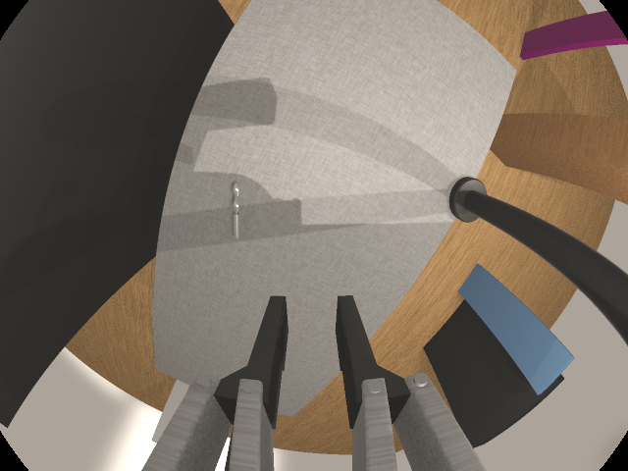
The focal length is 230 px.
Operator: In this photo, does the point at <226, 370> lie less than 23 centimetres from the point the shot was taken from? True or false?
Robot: False.
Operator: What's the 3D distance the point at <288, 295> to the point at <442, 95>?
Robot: Approx. 49.1 centimetres.
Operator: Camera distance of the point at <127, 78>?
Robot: Approx. 38.4 centimetres.
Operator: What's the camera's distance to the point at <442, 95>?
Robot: Approx. 31.6 centimetres.
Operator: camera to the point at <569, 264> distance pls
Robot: Approx. 12.8 centimetres.
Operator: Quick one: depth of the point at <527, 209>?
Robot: Approx. 135.2 centimetres.
